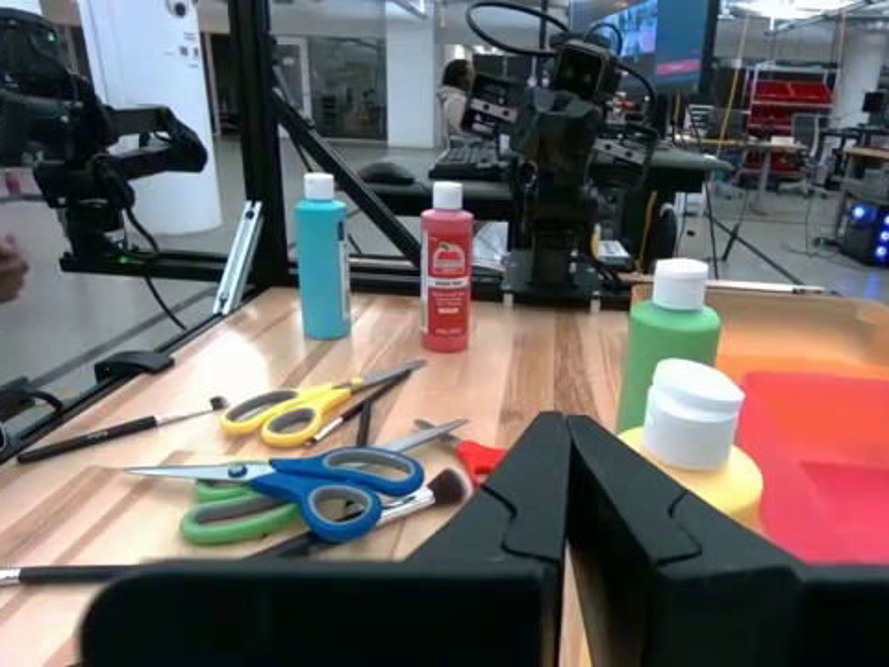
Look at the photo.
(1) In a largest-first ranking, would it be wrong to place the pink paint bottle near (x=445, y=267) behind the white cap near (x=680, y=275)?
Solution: yes
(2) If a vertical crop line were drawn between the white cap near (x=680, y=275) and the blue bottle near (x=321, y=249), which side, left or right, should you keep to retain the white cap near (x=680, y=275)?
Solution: right
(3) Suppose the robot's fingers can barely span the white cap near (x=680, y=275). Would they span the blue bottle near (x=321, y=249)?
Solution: no
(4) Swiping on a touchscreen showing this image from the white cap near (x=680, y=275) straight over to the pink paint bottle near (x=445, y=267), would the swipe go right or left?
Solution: left
